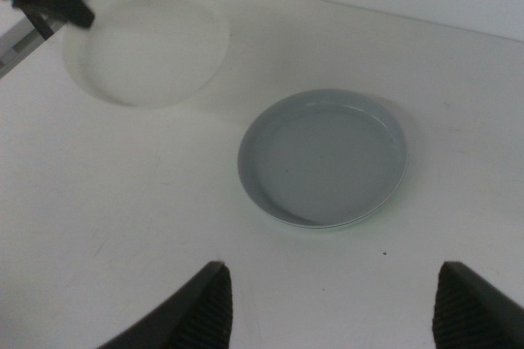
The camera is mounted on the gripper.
Operator: How far to go forward till I'm level with the grey bowl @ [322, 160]?
Robot: 361 millimetres.
Operator: Gripper aimed at the grey bowl, within 46 millimetres? True or false?
Robot: False.
